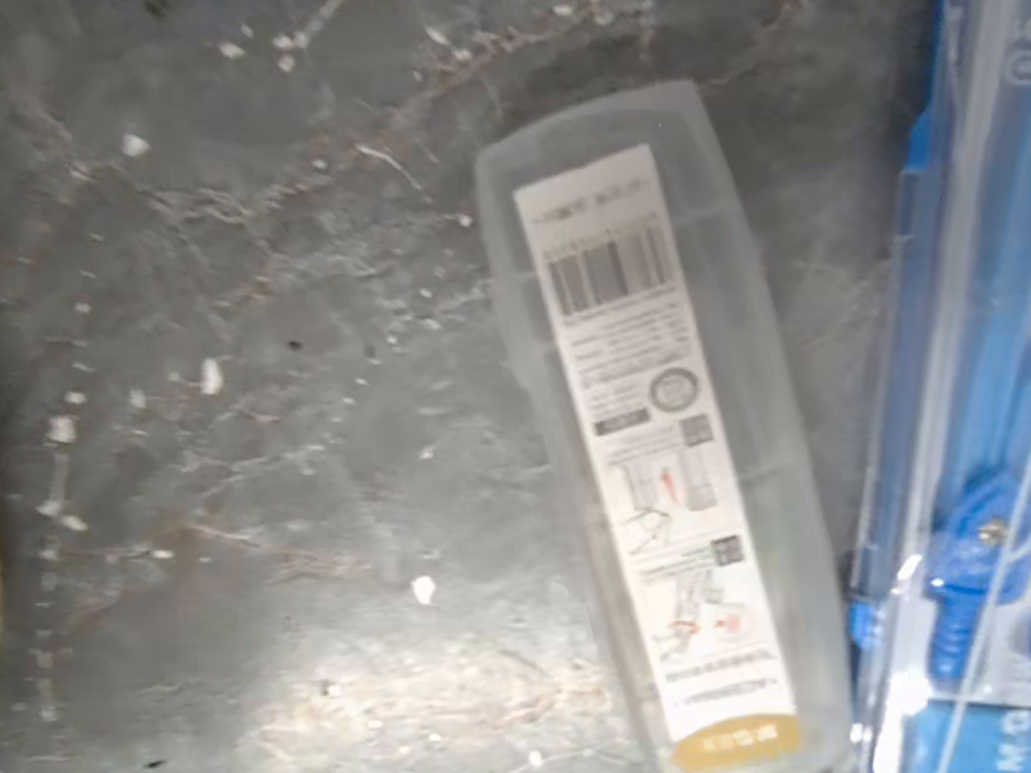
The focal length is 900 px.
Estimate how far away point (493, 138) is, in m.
0.169
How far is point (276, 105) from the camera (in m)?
0.172
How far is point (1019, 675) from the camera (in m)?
0.171
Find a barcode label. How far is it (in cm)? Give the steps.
Position in the image: (627, 265)
Opposite edges: (553, 288), (669, 250)
Size in pixels = √((669 − 553)² + (288 − 250)²) = 122 px
True size ≈ 2.3 cm
Distance = focal length × true size / size in pixels = 900 × 2.3 / 122 = 17.0 cm
